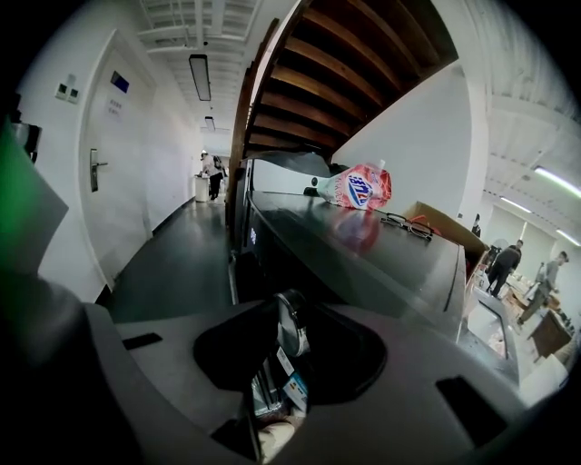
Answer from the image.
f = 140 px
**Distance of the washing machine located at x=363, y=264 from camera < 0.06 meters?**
no

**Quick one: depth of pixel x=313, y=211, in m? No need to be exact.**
0.3

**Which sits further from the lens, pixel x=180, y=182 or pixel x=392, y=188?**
pixel x=180, y=182

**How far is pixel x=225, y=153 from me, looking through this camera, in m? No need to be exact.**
3.8

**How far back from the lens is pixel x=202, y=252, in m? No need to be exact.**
1.5

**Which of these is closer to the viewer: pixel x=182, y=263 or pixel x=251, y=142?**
pixel x=182, y=263

